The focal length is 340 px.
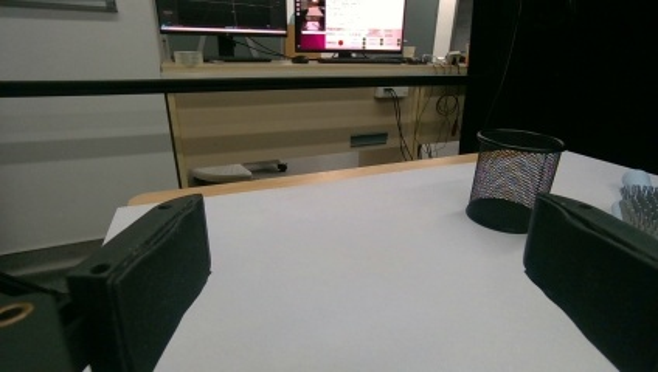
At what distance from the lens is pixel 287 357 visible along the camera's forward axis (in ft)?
0.696

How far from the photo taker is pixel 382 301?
0.263m

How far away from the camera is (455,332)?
0.769 feet

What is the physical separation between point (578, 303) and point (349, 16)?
75.26 inches

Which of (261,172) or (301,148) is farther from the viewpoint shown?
(261,172)

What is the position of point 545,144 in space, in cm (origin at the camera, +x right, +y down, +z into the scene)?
(24.3, -4.5, 37.3)

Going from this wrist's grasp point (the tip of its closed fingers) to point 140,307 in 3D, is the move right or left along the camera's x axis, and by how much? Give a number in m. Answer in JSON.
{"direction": "left", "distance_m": 0.045}

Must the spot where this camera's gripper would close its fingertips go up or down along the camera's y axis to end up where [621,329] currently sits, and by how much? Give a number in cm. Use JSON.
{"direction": "down", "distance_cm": 2.1}

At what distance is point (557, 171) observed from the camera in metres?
0.571

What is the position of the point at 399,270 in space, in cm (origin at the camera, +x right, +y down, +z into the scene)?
(6.4, 7.7, 30.1)

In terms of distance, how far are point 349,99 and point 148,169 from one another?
0.921 m

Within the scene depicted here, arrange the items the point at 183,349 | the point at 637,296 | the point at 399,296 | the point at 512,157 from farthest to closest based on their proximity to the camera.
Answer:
the point at 512,157 > the point at 399,296 > the point at 183,349 > the point at 637,296

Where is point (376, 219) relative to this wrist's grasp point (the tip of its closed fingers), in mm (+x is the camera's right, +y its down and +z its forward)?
(46, 33, 284)

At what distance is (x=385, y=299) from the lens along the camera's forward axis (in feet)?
0.868

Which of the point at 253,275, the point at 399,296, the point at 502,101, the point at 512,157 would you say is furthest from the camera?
the point at 502,101

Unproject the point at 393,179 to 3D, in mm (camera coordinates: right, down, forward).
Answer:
(101, -10, 525)

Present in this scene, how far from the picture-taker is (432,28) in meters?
5.299

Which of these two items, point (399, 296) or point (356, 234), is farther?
point (356, 234)

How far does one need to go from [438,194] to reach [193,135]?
1186 mm

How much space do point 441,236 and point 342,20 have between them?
166.4 cm

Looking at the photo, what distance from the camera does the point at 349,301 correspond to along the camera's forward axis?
0.861 feet

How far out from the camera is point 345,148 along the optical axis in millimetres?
1684

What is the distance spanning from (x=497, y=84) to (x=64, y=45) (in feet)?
5.398

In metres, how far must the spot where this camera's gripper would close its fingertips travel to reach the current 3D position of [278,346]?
0.153

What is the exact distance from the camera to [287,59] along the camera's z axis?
68.70 inches

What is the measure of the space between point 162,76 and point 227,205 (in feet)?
3.426

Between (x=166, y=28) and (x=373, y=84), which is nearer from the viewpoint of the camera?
(x=373, y=84)
